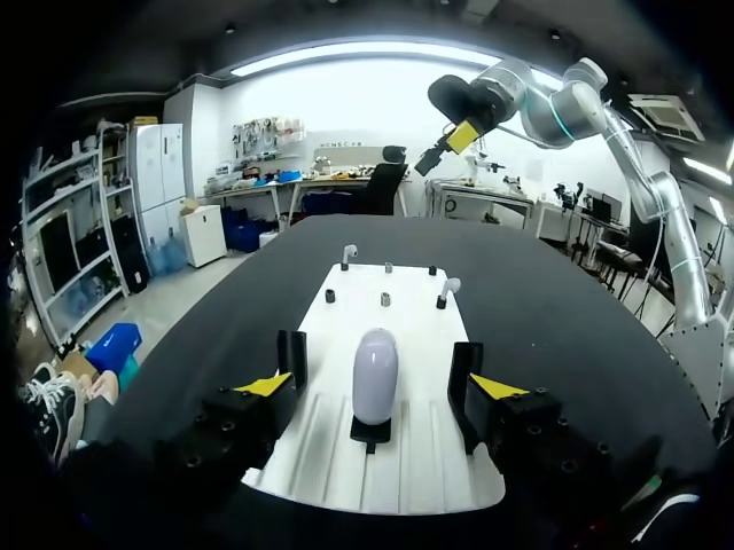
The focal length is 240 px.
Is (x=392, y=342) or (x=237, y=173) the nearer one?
(x=392, y=342)

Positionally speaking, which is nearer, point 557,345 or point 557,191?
point 557,345

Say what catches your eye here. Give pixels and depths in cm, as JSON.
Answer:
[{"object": "black angled stand", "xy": [369, 433], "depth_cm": 10.9}]

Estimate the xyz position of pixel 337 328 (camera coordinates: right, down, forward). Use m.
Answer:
(-0.043, 0.038, 0.223)

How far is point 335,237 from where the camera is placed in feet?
1.595

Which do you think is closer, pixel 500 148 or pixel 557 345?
pixel 557 345

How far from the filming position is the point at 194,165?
2195mm

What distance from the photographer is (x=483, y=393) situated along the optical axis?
0.276 feet

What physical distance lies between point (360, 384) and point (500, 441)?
0.074 metres

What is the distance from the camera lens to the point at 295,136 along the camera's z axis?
8.331ft

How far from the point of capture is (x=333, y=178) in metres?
2.430

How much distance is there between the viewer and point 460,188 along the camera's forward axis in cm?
207.0

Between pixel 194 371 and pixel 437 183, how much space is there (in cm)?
247.5

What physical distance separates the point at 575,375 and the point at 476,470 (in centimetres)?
15.0

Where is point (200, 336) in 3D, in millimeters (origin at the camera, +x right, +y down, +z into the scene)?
(-201, 53, 206)

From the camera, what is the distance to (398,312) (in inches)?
9.75

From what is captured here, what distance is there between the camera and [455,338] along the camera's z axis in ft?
0.698

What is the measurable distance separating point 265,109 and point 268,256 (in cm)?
340.2
